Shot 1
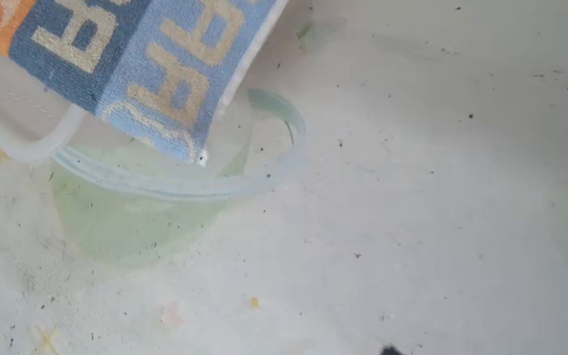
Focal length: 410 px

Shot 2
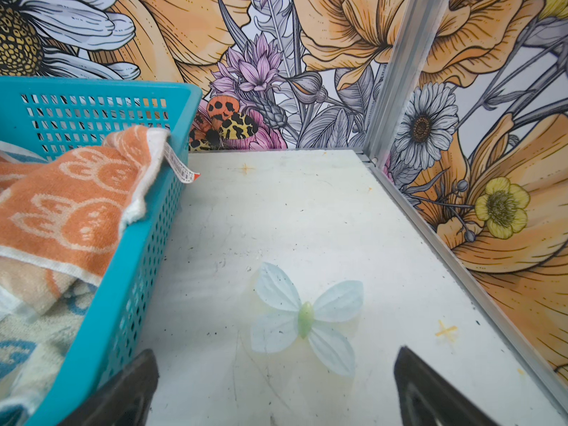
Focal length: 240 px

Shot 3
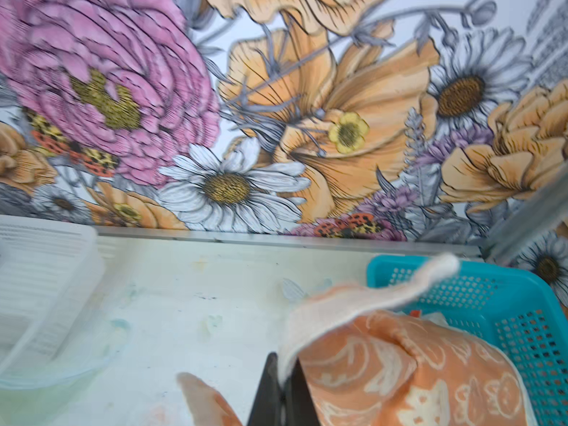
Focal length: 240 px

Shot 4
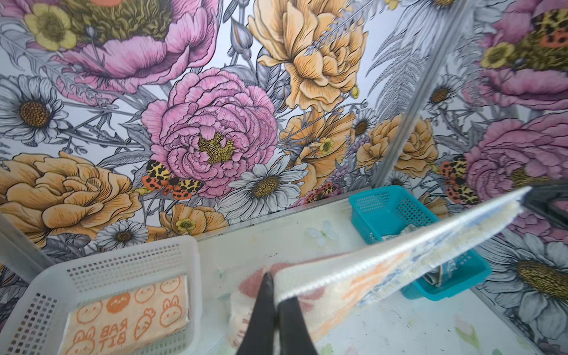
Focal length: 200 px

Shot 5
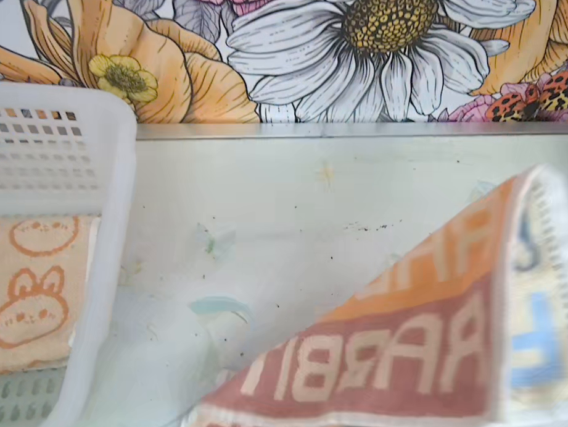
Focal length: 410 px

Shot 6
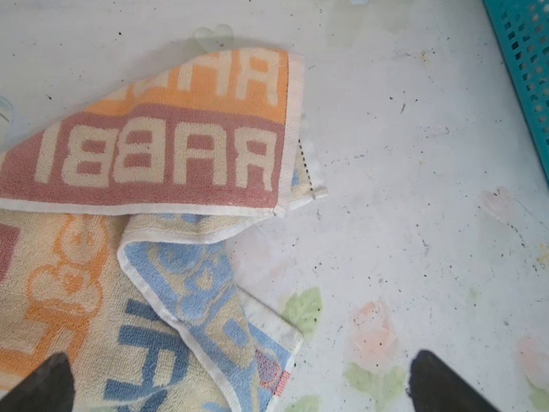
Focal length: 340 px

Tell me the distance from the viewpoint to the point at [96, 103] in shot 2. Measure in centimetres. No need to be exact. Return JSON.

{"estimate_cm": 29}

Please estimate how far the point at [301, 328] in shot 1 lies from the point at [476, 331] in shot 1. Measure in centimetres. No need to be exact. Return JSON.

{"estimate_cm": 9}

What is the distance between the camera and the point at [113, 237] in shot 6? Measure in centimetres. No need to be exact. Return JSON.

{"estimate_cm": 22}

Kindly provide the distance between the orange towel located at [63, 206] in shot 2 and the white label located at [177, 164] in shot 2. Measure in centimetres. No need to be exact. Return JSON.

{"estimate_cm": 10}

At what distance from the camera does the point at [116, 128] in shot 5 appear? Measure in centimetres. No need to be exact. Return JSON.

{"estimate_cm": 38}

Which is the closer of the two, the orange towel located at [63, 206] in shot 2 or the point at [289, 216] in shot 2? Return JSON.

{"estimate": "orange towel located at [63, 206] in shot 2"}

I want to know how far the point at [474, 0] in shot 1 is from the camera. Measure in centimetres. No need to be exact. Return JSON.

{"estimate_cm": 29}

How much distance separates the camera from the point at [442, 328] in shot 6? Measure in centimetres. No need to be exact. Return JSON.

{"estimate_cm": 31}

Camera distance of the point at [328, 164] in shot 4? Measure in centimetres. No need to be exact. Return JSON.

{"estimate_cm": 76}

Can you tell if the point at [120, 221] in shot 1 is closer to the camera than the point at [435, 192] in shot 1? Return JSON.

{"estimate": false}

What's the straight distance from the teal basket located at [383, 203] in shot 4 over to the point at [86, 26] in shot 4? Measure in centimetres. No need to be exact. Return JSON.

{"estimate_cm": 96}

